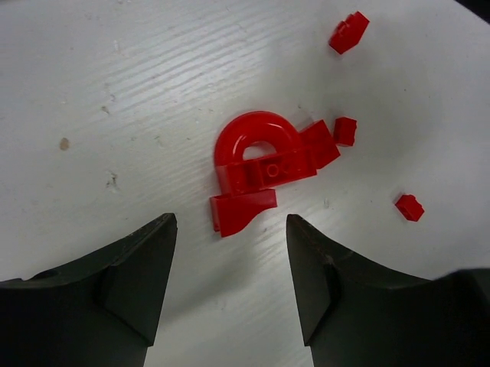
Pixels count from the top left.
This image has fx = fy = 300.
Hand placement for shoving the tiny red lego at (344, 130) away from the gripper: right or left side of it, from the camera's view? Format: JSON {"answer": "left"}
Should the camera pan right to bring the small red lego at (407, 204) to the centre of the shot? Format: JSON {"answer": "yes"}
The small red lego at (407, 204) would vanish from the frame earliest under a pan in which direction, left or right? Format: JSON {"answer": "left"}
